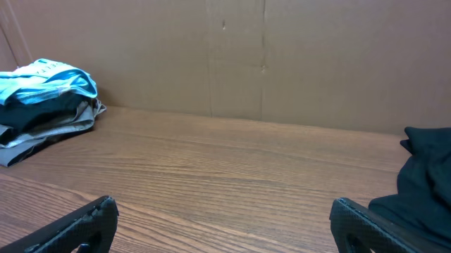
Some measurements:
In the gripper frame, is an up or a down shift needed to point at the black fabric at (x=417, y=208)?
down
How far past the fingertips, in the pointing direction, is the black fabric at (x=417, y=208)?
173 millimeters
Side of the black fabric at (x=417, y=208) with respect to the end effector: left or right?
right
